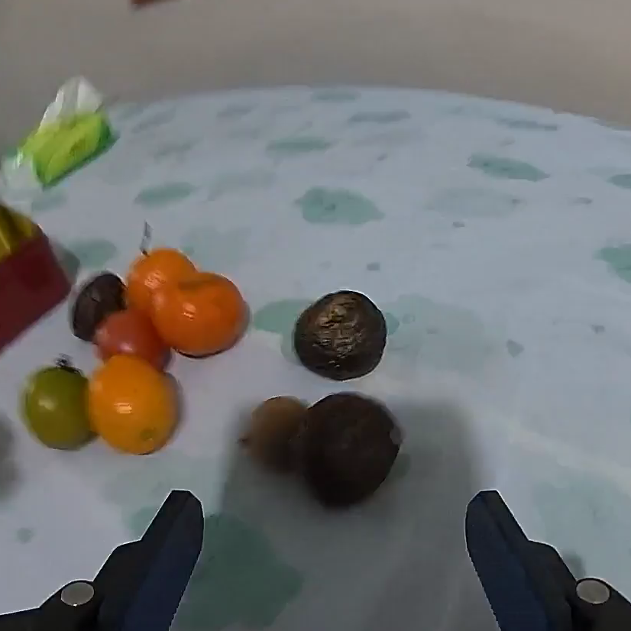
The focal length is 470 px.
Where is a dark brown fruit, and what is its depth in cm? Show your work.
Pixel: (338, 331)
Edges: (305, 366), (377, 308)
Apparent size = sqrt((377 - 305)^2 + (366 - 308)^2) = 92 px
Real size: about 3.7 cm
Depth = focal length * real size / apparent size = 470 * 3.7 / 92 = 18.9 cm
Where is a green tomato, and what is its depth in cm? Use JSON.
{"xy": [54, 393], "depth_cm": 16.7}
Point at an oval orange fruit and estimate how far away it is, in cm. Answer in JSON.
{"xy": [131, 399], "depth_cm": 16.3}
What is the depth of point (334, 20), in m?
0.644
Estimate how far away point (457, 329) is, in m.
0.207
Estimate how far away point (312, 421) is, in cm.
15.0
